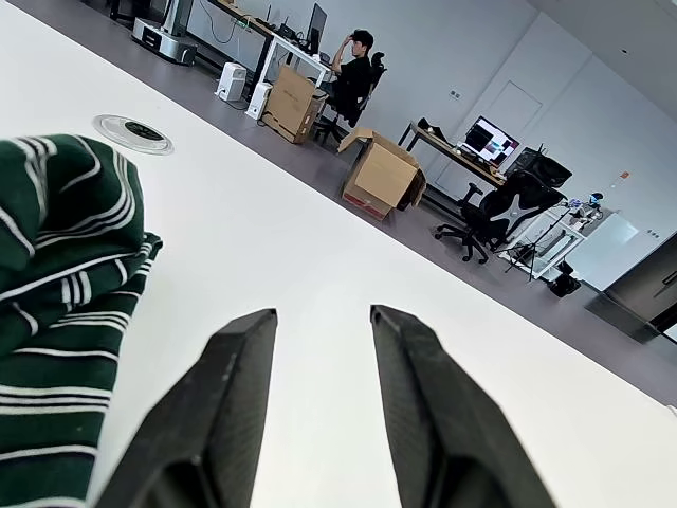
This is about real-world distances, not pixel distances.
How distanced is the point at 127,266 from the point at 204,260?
65 millimetres

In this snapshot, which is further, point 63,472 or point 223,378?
point 63,472

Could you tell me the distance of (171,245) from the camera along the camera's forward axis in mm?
219

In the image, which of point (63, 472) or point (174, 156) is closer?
point (63, 472)

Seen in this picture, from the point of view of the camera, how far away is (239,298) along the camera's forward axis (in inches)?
8.53

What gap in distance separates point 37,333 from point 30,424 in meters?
0.040

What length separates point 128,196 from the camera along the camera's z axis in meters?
0.148

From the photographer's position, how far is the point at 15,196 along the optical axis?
0.101 m

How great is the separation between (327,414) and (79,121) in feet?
1.029

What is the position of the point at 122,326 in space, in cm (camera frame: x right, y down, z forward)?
(-10.0, 2.3, 15.0)

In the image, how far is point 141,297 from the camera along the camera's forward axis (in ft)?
0.555

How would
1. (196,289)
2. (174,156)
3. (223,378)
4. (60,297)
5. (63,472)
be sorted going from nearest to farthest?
(223,378)
(63,472)
(60,297)
(196,289)
(174,156)

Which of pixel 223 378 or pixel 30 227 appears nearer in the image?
pixel 223 378

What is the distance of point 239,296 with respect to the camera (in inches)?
8.60

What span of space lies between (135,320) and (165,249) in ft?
0.226

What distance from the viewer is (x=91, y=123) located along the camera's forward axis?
28.0cm

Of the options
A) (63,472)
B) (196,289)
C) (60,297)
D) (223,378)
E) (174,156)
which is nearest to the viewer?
(223,378)

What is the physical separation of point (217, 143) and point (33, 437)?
0.357 m

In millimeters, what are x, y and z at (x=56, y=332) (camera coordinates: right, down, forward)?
(-113, 23, 130)

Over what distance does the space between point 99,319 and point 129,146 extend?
210mm

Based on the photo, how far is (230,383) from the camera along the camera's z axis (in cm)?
6.7

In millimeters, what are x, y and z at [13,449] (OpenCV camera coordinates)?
(-97, 52, 94)

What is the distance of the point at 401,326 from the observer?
3.03 inches
